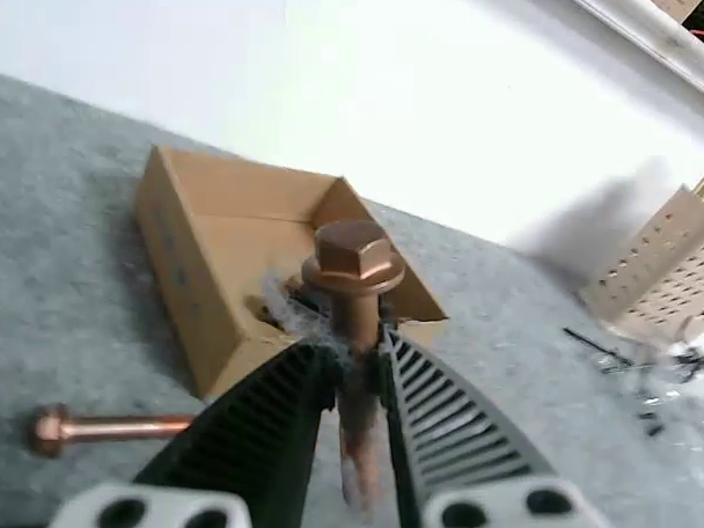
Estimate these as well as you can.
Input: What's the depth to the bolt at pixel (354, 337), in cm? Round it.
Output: The depth is 11 centimetres.
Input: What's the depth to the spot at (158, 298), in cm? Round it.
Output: The depth is 29 centimetres.
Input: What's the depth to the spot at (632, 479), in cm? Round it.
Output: The depth is 37 centimetres.
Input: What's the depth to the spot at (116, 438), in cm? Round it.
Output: The depth is 21 centimetres.
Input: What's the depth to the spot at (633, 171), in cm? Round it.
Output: The depth is 58 centimetres.
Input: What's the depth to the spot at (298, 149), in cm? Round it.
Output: The depth is 48 centimetres.
